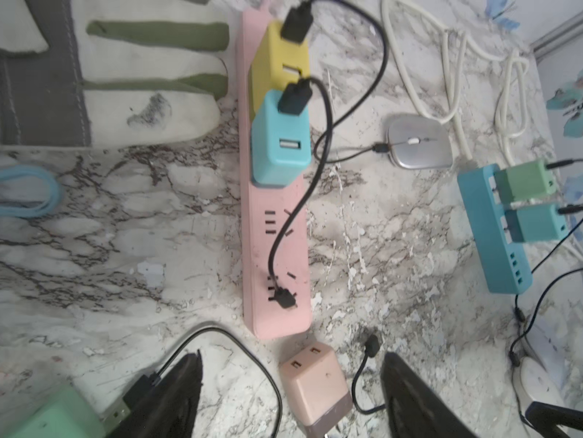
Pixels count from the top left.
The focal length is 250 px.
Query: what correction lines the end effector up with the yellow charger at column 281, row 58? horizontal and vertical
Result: 3 millimetres to the left / 103 millimetres up
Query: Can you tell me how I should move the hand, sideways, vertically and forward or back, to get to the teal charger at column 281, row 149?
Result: 2 millimetres to the left / 61 millimetres up / 71 millimetres forward
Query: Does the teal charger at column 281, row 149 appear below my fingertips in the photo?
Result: no
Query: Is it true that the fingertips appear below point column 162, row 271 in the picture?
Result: yes
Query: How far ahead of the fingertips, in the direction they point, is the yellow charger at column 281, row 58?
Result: 101 millimetres
